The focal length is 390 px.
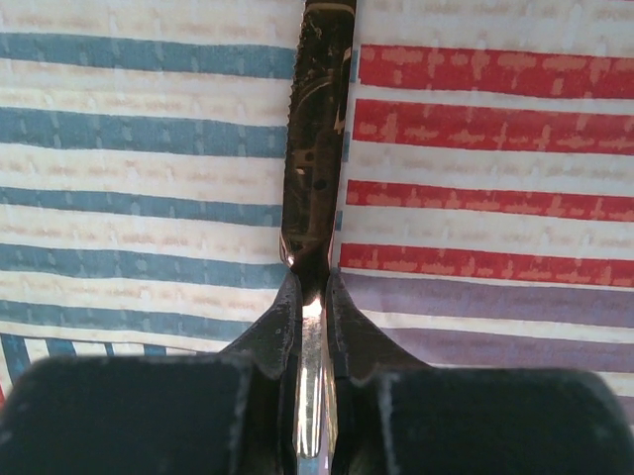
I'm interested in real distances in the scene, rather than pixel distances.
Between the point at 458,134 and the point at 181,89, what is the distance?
0.09 m

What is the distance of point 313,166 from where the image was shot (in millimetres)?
131

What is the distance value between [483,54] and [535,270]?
0.08 metres

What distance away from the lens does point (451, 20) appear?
0.383ft

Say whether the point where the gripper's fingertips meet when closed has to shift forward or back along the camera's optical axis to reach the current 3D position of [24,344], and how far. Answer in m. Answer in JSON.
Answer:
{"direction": "forward", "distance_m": 0.021}

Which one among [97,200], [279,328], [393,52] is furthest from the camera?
[97,200]

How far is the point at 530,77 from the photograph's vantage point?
0.399 feet

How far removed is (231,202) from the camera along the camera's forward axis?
142 millimetres

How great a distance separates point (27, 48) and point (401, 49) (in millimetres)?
121

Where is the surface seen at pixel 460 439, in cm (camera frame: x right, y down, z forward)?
(1.1, 1.6, 3.0)

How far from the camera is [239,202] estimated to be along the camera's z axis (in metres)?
0.14

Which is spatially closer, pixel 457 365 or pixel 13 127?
pixel 13 127

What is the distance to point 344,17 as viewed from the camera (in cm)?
11.6

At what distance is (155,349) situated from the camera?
169mm

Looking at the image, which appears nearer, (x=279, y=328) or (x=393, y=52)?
(x=279, y=328)

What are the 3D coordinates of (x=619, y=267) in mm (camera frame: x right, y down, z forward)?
(113, 11, 144)

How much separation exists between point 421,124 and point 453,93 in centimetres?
1.3

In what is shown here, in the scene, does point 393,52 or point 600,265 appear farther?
point 600,265

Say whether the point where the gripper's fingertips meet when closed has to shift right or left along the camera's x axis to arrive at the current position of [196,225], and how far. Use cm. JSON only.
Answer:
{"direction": "left", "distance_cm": 4.5}

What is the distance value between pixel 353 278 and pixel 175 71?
3.77 inches

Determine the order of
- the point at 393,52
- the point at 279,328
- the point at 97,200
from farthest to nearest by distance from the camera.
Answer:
the point at 97,200 → the point at 393,52 → the point at 279,328

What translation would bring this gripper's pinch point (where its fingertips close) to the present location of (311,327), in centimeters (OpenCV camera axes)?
(-0.1, 1.8, 0.1)

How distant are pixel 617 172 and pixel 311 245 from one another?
4.28 inches

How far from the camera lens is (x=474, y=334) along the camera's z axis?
0.519ft

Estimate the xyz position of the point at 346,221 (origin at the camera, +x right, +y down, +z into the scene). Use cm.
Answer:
(1.0, -0.6, 14.2)

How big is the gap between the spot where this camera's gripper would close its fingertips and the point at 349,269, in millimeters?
14

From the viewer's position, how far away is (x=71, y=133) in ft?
0.44
